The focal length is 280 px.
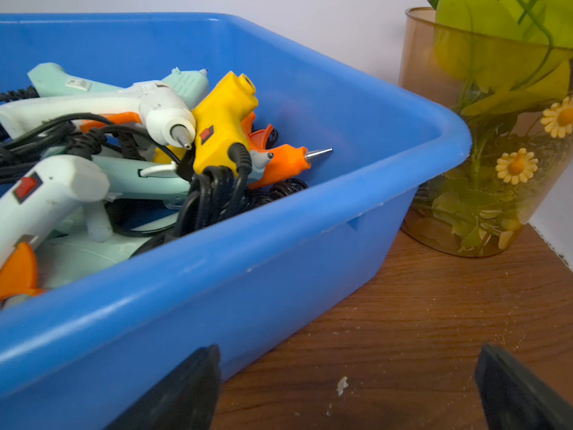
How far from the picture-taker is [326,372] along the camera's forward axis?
0.181m

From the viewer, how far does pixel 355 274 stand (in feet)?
0.617

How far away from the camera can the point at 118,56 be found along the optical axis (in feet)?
1.156

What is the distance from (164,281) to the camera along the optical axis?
82 millimetres

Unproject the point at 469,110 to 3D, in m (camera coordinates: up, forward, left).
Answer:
(0.067, 0.168, -0.125)

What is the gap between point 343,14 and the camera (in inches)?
14.09

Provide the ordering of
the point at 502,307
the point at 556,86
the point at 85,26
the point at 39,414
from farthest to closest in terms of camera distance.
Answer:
the point at 85,26, the point at 502,307, the point at 556,86, the point at 39,414

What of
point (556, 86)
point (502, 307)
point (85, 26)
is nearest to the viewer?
point (556, 86)

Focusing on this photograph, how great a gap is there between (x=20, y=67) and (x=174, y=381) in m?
0.384

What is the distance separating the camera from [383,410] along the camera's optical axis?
0.161 m

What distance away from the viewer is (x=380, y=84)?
0.189 meters

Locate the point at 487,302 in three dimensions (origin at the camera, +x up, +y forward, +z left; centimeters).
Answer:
(-6.8, 20.3, -16.5)

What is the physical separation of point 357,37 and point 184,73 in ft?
0.769

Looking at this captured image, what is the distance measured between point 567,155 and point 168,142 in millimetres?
283

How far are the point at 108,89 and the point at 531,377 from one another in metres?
0.332

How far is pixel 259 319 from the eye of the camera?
14.6cm

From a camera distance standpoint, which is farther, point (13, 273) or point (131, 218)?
point (131, 218)

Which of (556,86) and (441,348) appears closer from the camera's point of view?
(556,86)

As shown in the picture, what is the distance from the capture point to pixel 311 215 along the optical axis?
0.099m

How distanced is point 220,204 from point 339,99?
0.127 metres

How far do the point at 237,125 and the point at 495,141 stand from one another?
0.596ft

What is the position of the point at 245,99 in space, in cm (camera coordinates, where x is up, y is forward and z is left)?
(8.7, 23.0, 3.0)

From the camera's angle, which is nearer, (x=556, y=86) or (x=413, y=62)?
(x=556, y=86)
